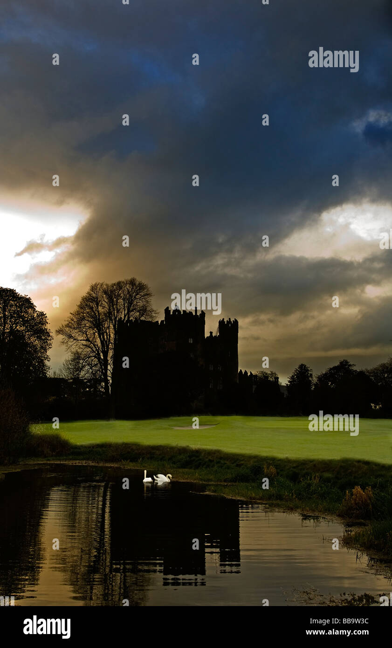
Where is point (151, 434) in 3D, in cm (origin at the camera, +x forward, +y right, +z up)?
(5650, -385, -949)

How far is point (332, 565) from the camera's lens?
13.4m

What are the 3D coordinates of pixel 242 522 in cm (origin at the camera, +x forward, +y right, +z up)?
(1897, 135, -573)

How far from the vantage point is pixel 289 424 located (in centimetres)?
6581

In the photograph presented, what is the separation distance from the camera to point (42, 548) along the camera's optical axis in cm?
1457

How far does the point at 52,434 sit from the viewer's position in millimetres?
50750

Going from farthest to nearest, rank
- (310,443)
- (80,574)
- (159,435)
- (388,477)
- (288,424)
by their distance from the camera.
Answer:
1. (288,424)
2. (159,435)
3. (310,443)
4. (388,477)
5. (80,574)

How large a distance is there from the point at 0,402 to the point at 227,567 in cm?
2608

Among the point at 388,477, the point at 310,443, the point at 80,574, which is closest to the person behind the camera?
the point at 80,574

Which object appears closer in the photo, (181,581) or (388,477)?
(181,581)

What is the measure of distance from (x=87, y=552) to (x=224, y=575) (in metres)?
3.51

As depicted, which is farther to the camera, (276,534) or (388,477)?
(388,477)

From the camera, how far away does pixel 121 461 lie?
44.0 meters

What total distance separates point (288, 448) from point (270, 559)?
2665cm

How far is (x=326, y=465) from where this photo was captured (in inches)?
1174

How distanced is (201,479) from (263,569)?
19.4 m

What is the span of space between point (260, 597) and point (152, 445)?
3649cm

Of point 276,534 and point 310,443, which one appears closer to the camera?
point 276,534

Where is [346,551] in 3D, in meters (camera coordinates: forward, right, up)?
(14.91, 3.42, -5.17)

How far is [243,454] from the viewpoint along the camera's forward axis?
3769 centimetres

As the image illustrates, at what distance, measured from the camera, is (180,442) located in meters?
48.2

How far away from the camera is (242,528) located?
17906 millimetres

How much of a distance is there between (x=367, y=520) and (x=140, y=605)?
11361 millimetres
